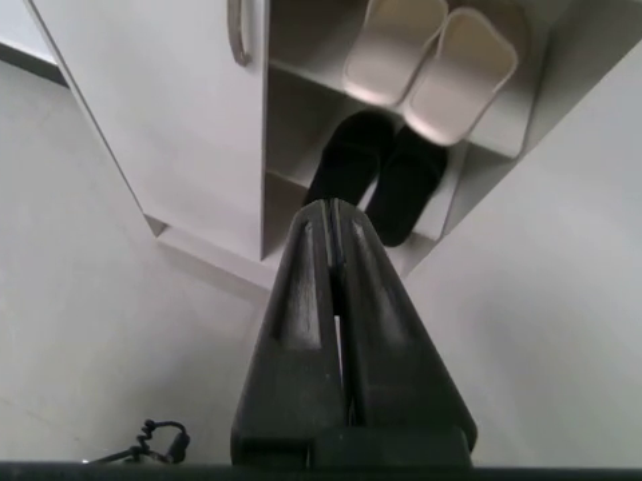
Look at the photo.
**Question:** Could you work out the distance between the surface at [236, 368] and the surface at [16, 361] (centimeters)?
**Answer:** 45

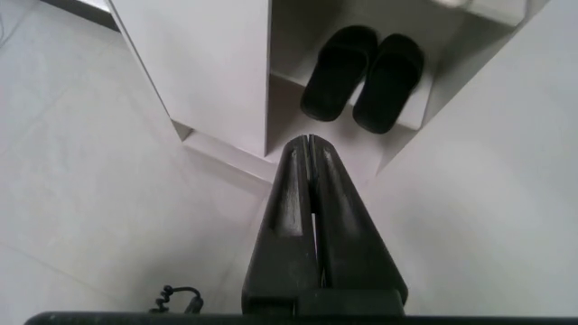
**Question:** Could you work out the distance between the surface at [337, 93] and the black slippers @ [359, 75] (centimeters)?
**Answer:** 6

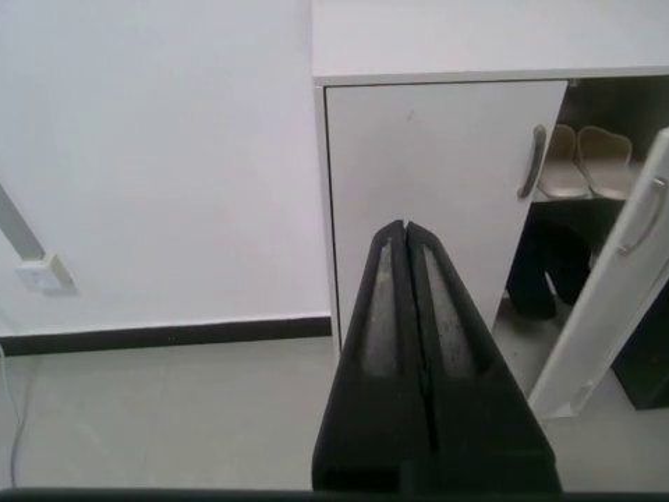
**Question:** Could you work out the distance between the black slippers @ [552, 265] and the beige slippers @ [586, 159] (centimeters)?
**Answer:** 20

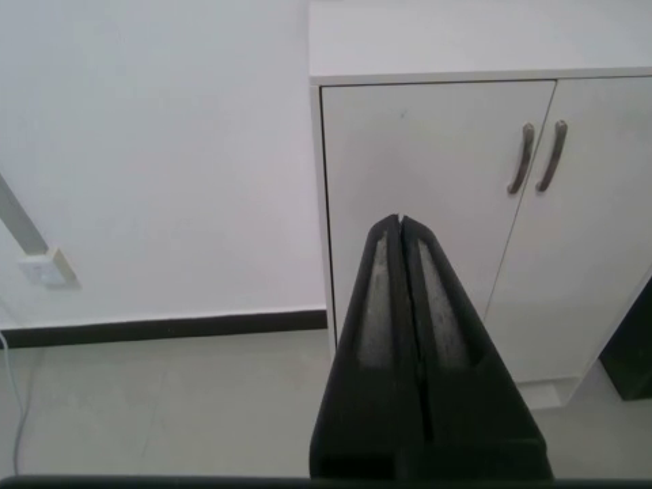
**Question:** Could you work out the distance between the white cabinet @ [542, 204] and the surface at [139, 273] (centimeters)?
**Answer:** 78

